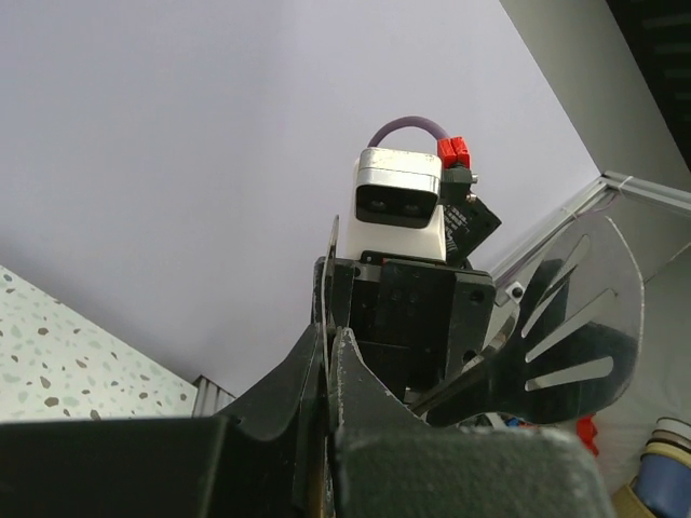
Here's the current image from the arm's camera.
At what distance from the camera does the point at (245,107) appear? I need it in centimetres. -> approximately 71.4 cm
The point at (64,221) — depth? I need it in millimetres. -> approximately 739 mm
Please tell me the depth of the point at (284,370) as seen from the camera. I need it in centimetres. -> approximately 9.9 cm
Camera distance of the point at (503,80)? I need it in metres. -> approximately 0.770 m
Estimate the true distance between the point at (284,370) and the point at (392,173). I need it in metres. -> approximately 0.137 m
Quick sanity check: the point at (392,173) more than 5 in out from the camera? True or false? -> true
